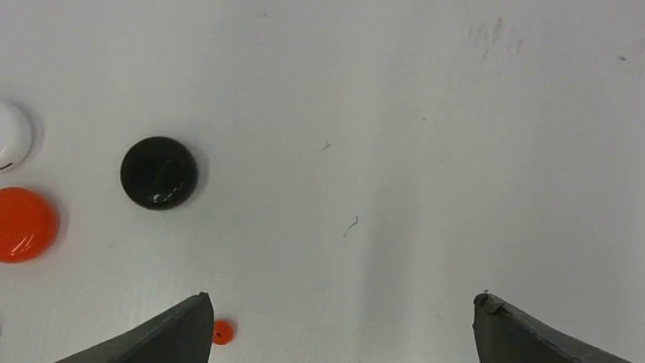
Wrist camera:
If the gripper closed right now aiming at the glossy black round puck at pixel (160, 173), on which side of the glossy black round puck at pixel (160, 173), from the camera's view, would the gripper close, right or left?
right
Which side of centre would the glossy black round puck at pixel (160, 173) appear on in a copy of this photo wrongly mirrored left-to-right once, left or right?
right
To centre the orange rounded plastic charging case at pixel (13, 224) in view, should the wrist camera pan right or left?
left
